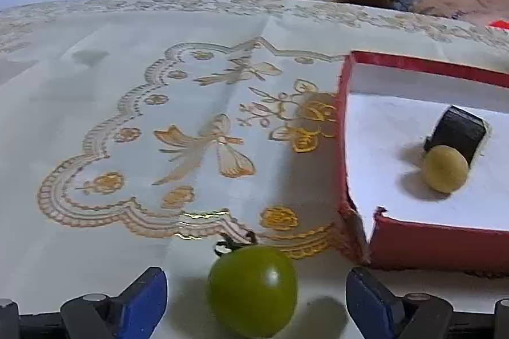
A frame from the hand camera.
**Panning which way, left or right, would bring the small round fruit located at (443, 163) through the centre of the view before it exits?**
right

**If the camera faces along -z, as in OpenGL, which would have the larger z coordinate, the green fruit located at (250, 281) or the small round fruit located at (443, 163)?**
the green fruit

**Suppose a person claims the small round fruit located at (443, 163) is farther from the lens than the green fruit located at (250, 281). Is that person right or wrong?**
right

**Drawing a vertical line through the small round fruit located at (443, 163), how many of the green fruit located at (250, 281) and the small round fruit located at (443, 163) lie strictly to its left in the picture: none or one?**
one

